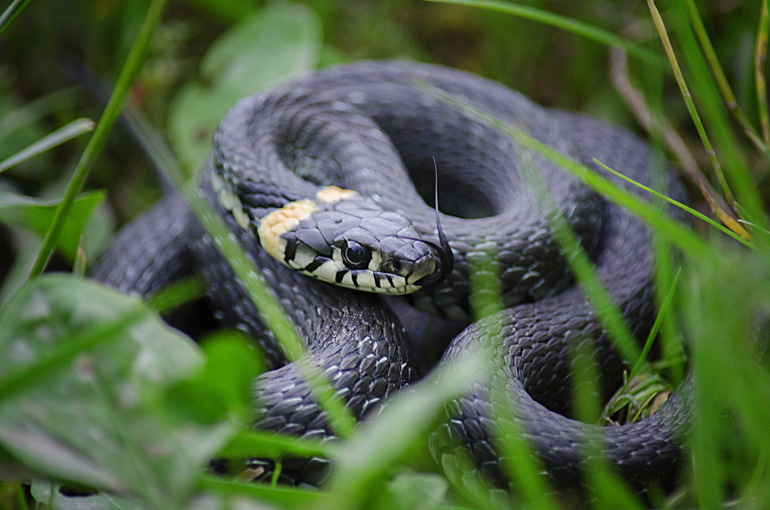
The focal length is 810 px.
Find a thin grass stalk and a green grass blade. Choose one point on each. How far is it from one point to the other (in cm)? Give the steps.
Thin grass stalk: at (678, 205), depth: about 13.1 cm
Green grass blade: at (584, 175), depth: about 12.4 cm
Difference in the image plane: about 1.7 cm
Depth difference = 13.1 - 12.4 = 0.7 cm
Straight-line distance = sqrt(difference in the image plane^2 + depth difference^2) = sqrt(1.7^2 + 0.7^2) = 1.8 cm
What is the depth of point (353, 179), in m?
0.181
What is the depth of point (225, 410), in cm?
10.0
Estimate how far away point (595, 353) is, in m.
0.159
